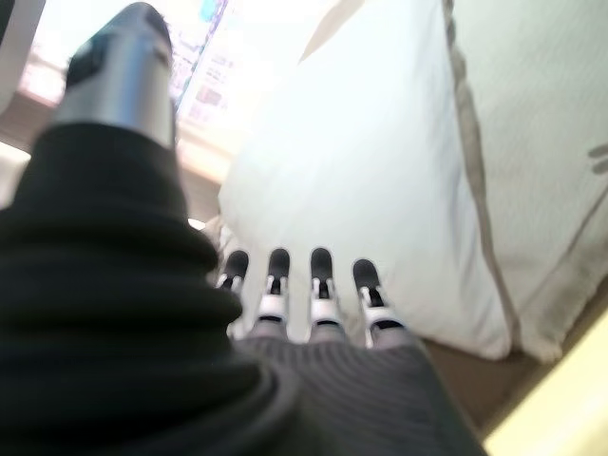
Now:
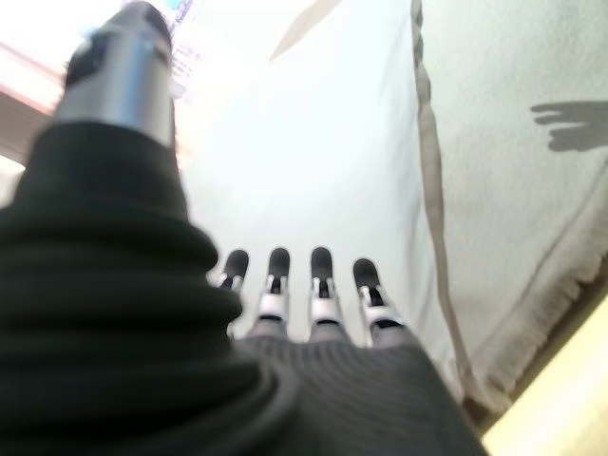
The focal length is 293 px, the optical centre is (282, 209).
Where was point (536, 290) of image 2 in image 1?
[583, 245]
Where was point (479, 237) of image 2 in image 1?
[521, 197]
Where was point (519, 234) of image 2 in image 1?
[562, 192]
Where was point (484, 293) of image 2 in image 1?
[529, 249]
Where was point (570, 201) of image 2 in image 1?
out of view
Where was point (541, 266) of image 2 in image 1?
[587, 221]
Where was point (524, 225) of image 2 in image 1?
[567, 183]
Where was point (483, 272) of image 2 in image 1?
[527, 230]
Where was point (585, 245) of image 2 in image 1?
out of view
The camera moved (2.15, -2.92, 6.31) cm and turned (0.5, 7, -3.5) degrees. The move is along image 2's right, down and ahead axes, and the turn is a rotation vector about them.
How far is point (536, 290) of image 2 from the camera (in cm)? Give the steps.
In image 1: (583, 245)
Lens distortion: too large to triangulate
Depth by eye: about 39.1 cm
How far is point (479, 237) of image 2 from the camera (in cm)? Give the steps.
In image 1: (521, 197)
Lens distortion: too large to triangulate
Depth by eye: about 38.4 cm
